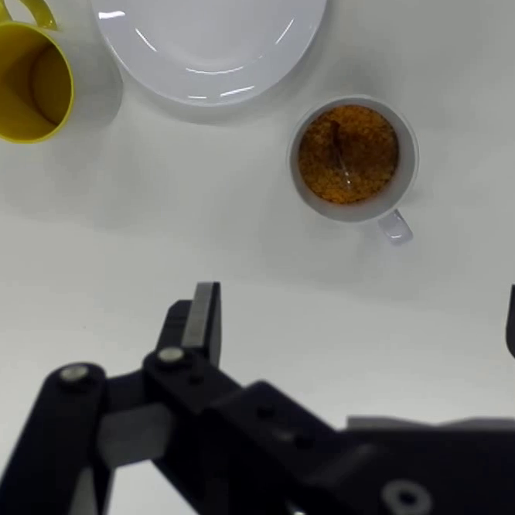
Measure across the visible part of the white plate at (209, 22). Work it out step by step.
True size ≈ 17.8 cm
Edges: (101, 32), (315, 32)
Size in the image = 315 - 101 = 214 px
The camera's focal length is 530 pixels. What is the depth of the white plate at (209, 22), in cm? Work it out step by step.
Distance = focal length · true size / size in the image = 530 · 17.8 / 214 = 44.1 cm
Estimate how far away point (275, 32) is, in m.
0.429
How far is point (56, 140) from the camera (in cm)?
47.1
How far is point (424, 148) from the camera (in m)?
0.442
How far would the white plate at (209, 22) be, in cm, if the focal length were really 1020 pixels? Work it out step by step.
Distance = focal length · true size / size in the image = 1020 · 17.8 / 214 = 84.8 cm
